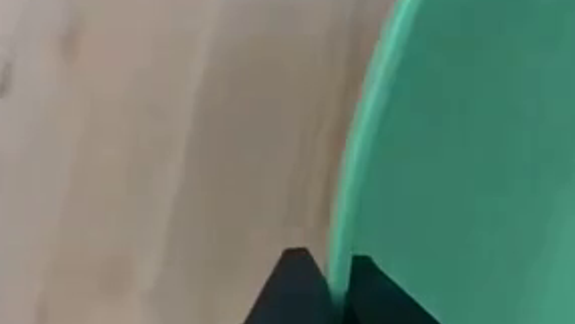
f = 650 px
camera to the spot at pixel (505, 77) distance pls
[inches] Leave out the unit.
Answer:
4.7
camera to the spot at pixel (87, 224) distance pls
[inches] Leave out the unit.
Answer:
10.6
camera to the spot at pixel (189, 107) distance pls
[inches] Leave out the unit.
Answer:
10.9
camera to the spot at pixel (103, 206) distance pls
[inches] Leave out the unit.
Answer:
10.6
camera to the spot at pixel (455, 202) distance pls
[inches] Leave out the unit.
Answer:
4.7
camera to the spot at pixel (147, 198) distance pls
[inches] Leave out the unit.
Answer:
10.8
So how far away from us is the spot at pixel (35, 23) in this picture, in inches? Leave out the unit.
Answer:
10.3
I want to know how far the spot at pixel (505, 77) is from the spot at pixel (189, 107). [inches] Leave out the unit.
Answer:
7.0
